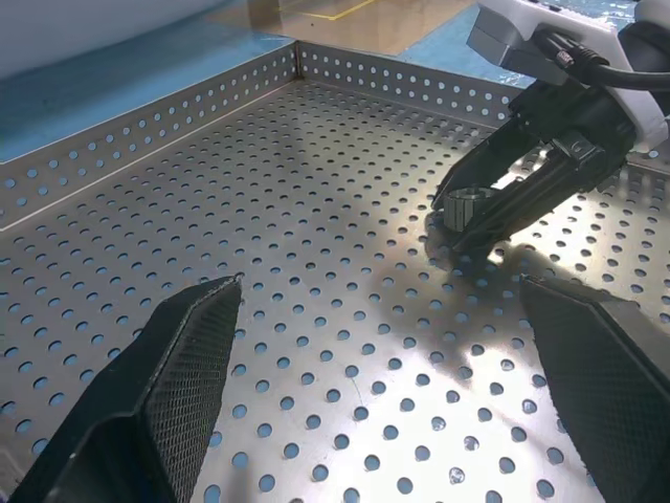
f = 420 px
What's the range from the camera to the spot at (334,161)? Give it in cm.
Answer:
The depth is 33.1 centimetres.
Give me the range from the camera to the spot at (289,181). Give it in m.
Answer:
Maybe 0.312 metres.
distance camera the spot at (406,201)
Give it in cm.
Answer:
The spot at (406,201) sits about 29.0 centimetres away.
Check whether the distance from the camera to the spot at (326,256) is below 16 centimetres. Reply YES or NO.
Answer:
NO
